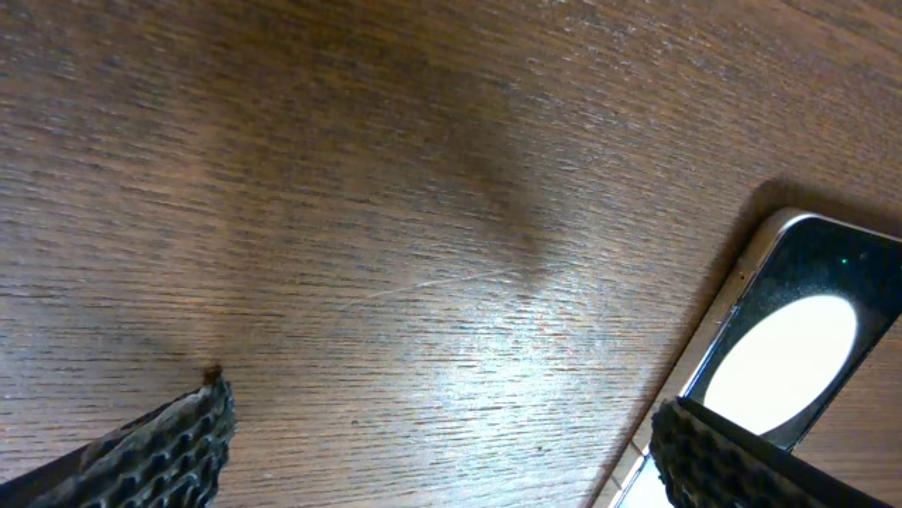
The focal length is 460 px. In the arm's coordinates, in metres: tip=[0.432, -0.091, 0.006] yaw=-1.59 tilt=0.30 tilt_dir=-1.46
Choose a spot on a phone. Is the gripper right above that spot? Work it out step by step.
Phone: at (806, 308)
Going straight down, the gripper lands at: (426, 364)
Offset right in the picture ≈ 0.115 m
Offset up in the picture ≈ 0.001 m
Picture right, in the arm's axes = (cos(yaw), sin(yaw)) = (cos(-1.59), sin(-1.59)) = (-0.019, -1.000)
Picture up, in the arm's axes = (-sin(yaw), cos(yaw)) = (1.000, -0.019)
Move = offset right * picture right + offset up * picture up = 0.115 * (-0.019, -1.000) + 0.001 * (1.000, -0.019) = (-0.001, -0.115) m
New position = tip + move = (0.432, -0.091) + (-0.001, -0.115) = (0.431, -0.206) m
Length of the move = sqrt((-0.001)^2 + (-0.115)^2) = 0.115 m
Lined up (within 0.02 m)? 0.115 >= 0.02, so no
